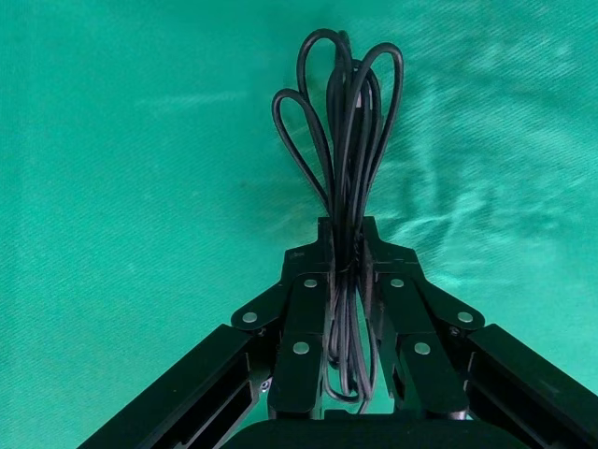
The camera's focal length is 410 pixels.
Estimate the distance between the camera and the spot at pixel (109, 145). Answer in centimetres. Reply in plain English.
The depth is 16.6 centimeters.
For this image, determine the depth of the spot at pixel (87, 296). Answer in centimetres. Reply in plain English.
18.6 centimeters.
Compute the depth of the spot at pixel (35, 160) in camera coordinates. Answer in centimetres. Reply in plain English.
About 16.8 centimeters.
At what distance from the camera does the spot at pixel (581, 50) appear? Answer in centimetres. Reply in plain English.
Depth: 15.6 centimeters.
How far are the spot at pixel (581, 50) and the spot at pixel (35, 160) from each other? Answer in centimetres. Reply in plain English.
My estimate is 22.3 centimeters.
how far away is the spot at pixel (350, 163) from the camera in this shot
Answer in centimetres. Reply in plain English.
About 14.1 centimeters from the camera.
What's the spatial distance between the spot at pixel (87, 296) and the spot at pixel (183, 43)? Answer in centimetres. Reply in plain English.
That's roughly 11.6 centimeters.
